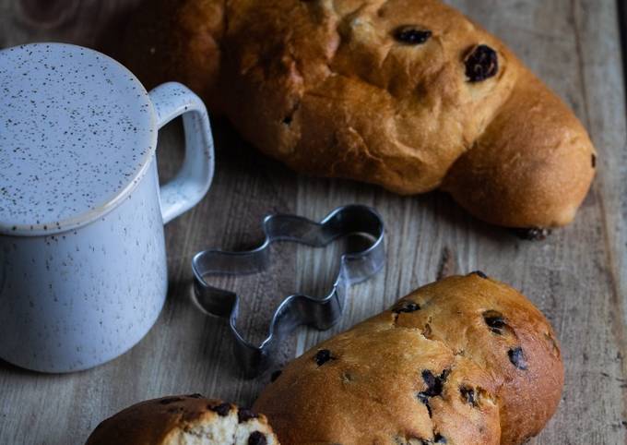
Find the depth of the metal cookie cutter seen at (293,303). (Unit: cm) Roughly is fine. approx. 57 cm
Give the depth of the mug handle relative to the camera. (Unit: cm) Roughly is fine. approx. 57 cm
